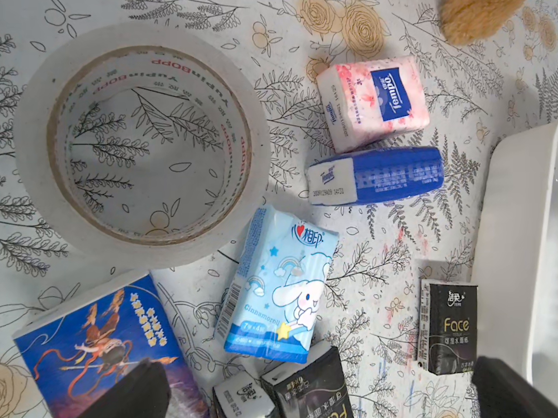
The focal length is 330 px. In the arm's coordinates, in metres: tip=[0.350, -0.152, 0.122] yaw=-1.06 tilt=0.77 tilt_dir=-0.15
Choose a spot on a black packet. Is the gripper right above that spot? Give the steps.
Black packet: at (447, 299)
Spot straight below the gripper: (222, 306)
Gap right in the image ≈ 0.168 m
Gap up in the image ≈ -0.013 m, after correcting for the viewing angle (in raw pixels, the point is above the landing spot)
Image right, in the arm's axes = (cos(yaw), sin(yaw)) = (cos(-1.06), sin(-1.06)) = (0.489, -0.872)
Image up, in the arm's axes = (-sin(yaw), cos(yaw)) = (0.872, 0.489)
Move = gap right · image right + gap up · image up = 0.168 · (0.489, -0.872) + (-0.013) · (0.872, 0.489) = (0.071, -0.153) m
Goal = tip + move = (0.350, -0.152) + (0.071, -0.153) = (0.421, -0.305) m
Length of the move = √(0.071² + (-0.153)²) = 0.169 m
Lined up (within 0.02 m)? 0.169 ≥ 0.02, so no
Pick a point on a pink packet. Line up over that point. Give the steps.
Pink packet: at (372, 94)
Spot straight below the gripper: (222, 306)
Gap right in the image ≈ 0.092 m
Gap up in the image ≈ 0.121 m
Image right, in the arm's axes = (cos(yaw), sin(yaw)) = (cos(-1.06), sin(-1.06)) = (0.489, -0.872)
Image up, in the arm's axes = (-sin(yaw), cos(yaw)) = (0.872, 0.489)
Move = gap right · image right + gap up · image up = 0.092 · (0.489, -0.872) + 0.121 · (0.872, 0.489) = (0.150, -0.021) m
Goal = tip + move = (0.350, -0.152) + (0.150, -0.021) = (0.500, -0.173) m
Length of the move = √(0.150² + (-0.021)²) = 0.151 m
Lined up before the move (within 0.02 m)? 0.151 ≥ 0.02, so no
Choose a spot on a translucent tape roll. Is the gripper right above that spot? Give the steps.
Translucent tape roll: at (141, 127)
Spot straight below the gripper: (222, 306)
Gap right in the image ≈ -0.041 m
Gap up in the image ≈ 0.090 m
Image right, in the arm's axes = (cos(yaw), sin(yaw)) = (cos(-1.06), sin(-1.06)) = (0.489, -0.872)
Image up, in the arm's axes = (-sin(yaw), cos(yaw)) = (0.872, 0.489)
Move = gap right · image right + gap up · image up = -0.041 · (0.489, -0.872) + 0.090 · (0.872, 0.489) = (0.058, 0.080) m
Goal = tip + move = (0.350, -0.152) + (0.058, 0.080) = (0.408, -0.072) m
Length of the move = √(0.058² + 0.080²) = 0.099 m
Lined up (within 0.02 m)? 0.099 ≥ 0.02, so no
